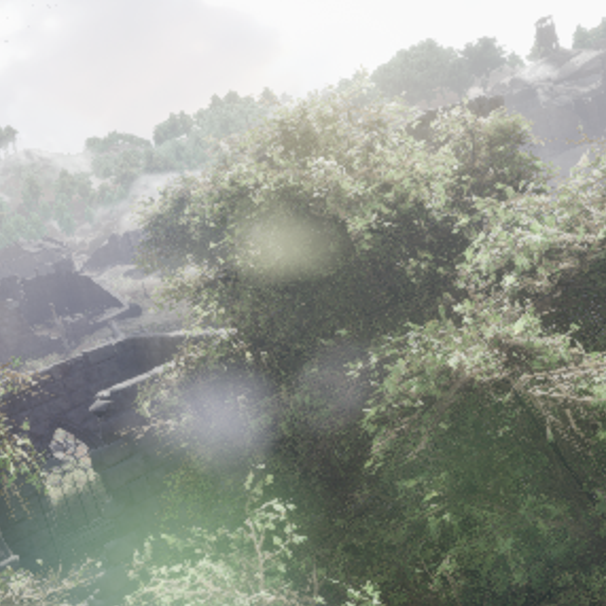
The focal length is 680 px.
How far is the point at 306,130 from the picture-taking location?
6.85 meters

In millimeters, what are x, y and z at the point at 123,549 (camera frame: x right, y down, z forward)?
(-3169, 4352, 11588)

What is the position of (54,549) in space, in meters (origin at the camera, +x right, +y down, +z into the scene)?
(-6.22, 6.16, 16.27)

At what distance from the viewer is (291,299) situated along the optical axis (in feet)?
24.9

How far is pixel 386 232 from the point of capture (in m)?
6.45

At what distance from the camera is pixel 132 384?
1201 centimetres

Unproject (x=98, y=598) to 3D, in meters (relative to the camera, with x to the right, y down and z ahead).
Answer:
(-3.57, 5.14, 11.39)

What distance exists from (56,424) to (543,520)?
606 inches

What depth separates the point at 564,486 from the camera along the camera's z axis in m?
3.35

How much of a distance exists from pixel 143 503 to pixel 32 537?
19.1ft

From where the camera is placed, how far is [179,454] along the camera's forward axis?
12.5 meters

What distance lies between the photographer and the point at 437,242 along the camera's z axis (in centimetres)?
778

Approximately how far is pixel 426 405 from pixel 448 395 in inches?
5.1

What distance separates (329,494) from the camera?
26.7 ft

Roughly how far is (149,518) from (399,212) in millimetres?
8063

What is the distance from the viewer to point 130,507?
11782mm
